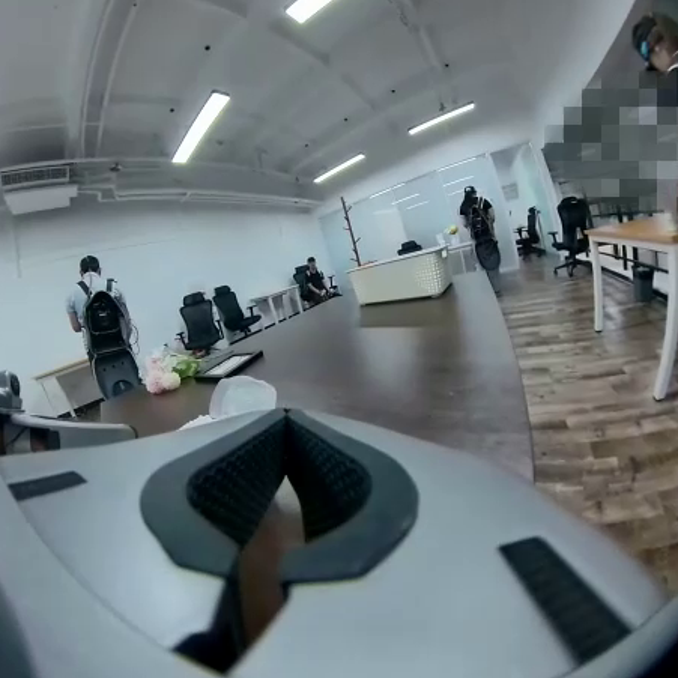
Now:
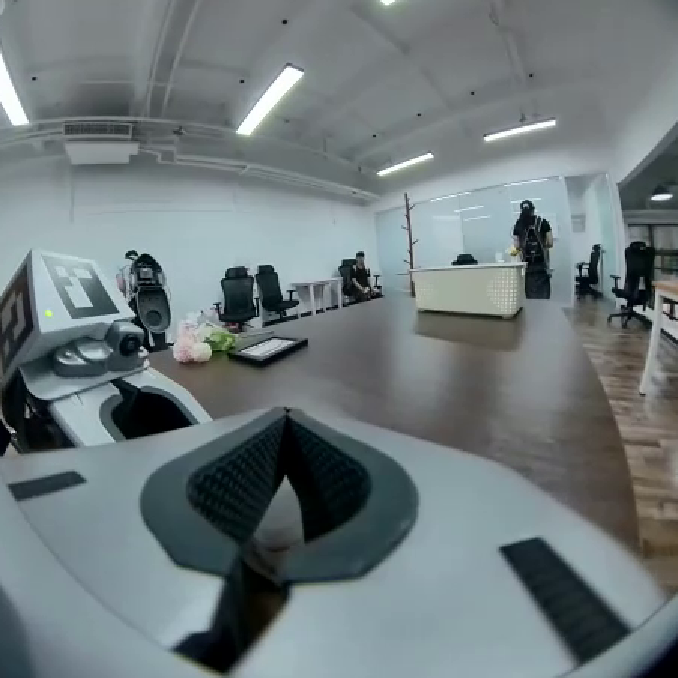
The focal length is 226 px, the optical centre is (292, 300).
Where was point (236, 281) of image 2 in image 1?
[195, 308]
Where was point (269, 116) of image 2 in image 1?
[203, 141]
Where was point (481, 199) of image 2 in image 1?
[416, 187]
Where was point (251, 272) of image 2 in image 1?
[209, 296]
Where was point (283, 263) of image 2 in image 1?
[236, 282]
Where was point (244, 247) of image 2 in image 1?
[197, 272]
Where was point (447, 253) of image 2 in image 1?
[391, 244]
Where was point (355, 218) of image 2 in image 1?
[300, 226]
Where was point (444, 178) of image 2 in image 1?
[378, 174]
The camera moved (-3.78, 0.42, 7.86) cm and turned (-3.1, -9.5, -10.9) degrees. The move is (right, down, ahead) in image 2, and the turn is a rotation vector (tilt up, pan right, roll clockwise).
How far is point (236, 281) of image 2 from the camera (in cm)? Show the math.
In image 1: (195, 308)
Lens distortion: small
Corrected for the turn = (195, 308) rotated by (3.1, 9.5, 10.9) degrees = (238, 282)
Shift in x = 238 − 236 = 2 px, too small to triangulate
Depth ≈ 344.9 cm
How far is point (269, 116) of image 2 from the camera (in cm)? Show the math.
In image 1: (203, 141)
Lens distortion: too large to triangulate
Depth ≈ 330.0 cm
